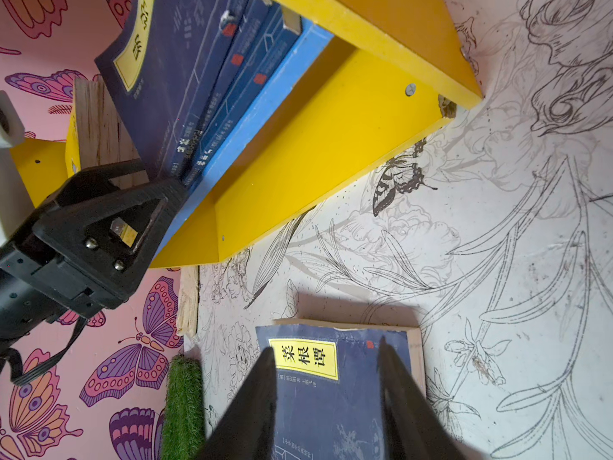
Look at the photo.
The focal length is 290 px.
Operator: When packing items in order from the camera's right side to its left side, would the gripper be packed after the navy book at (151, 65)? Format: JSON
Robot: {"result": "no"}
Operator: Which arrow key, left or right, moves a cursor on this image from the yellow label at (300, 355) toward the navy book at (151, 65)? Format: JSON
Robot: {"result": "left"}
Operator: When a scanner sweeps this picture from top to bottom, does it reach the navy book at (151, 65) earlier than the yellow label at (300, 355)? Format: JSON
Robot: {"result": "yes"}
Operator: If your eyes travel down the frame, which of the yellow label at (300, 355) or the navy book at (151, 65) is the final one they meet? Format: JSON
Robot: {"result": "the yellow label"}
